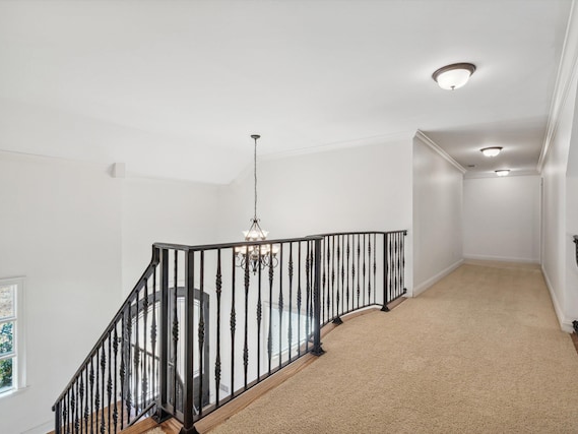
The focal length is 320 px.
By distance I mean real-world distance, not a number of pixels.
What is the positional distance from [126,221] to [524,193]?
8744 mm

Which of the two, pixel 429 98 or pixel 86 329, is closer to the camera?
pixel 429 98

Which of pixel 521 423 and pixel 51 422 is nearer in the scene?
pixel 521 423

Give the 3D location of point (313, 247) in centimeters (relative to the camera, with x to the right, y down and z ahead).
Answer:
(22, 28, 287)

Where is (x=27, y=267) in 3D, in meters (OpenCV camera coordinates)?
(-3.41, 0.67, 4.32)

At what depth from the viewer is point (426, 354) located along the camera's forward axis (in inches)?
97.6

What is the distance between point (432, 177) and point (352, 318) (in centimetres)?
301

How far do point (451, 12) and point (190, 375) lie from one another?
8.17 ft

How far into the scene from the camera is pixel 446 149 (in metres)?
5.44

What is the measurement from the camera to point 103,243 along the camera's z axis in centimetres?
504

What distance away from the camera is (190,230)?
21.5ft

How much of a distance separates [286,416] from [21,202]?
4483mm

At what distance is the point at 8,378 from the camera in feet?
14.0

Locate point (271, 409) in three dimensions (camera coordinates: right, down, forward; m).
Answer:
(-0.09, 1.08, 1.79)

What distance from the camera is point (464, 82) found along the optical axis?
2.59m

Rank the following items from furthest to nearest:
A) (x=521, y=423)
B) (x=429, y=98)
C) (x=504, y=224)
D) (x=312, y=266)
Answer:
(x=504, y=224) > (x=429, y=98) > (x=312, y=266) > (x=521, y=423)

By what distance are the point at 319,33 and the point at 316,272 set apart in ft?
5.69

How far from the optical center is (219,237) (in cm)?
713

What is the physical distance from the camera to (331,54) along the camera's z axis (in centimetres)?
238

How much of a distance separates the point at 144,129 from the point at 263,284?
350cm

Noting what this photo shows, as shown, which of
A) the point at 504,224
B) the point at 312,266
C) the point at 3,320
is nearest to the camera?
the point at 312,266

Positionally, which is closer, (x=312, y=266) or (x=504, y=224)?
(x=312, y=266)

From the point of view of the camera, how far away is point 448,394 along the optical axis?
191 centimetres
